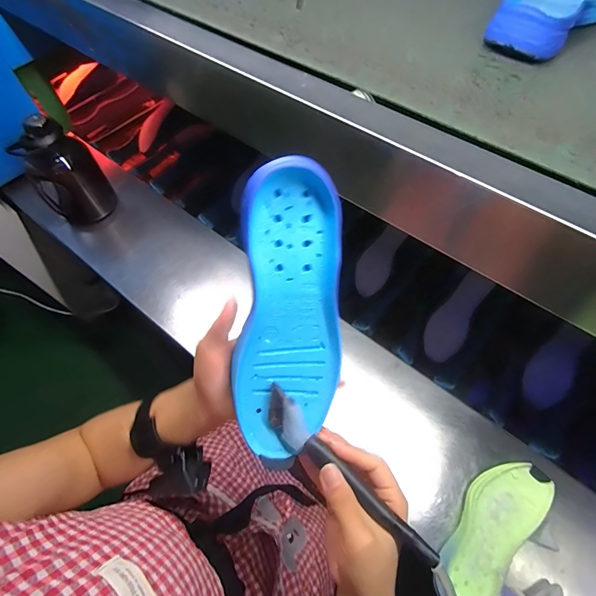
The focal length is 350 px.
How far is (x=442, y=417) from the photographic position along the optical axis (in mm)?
611

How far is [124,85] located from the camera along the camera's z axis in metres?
1.205

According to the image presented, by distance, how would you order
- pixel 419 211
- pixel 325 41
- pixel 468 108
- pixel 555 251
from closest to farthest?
pixel 468 108 → pixel 325 41 → pixel 555 251 → pixel 419 211

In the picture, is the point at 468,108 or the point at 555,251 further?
the point at 555,251

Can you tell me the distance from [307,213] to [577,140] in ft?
0.854

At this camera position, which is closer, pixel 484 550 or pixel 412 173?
pixel 484 550

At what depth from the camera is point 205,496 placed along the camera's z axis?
0.455m

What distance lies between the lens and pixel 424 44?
1.346 ft

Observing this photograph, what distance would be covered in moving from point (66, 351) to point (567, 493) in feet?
6.092

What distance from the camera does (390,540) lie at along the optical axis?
258 millimetres

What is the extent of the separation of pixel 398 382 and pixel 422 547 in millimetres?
391

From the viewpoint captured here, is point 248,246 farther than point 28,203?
No

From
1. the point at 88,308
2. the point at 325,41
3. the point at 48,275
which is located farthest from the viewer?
the point at 88,308

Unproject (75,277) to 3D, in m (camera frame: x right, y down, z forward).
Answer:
(-0.768, -0.070, 1.215)

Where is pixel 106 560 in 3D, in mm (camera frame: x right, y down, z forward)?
(-139, 191, 256)

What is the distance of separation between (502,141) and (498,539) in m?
0.530

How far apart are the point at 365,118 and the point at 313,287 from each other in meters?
0.169

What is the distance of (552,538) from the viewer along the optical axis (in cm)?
51.0

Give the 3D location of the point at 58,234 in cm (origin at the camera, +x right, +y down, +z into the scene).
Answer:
(-58.7, -15.5, 86.0)

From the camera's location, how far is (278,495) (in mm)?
537

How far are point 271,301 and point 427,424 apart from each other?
0.445 metres

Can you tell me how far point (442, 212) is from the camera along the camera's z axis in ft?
2.431

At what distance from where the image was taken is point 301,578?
0.485 metres
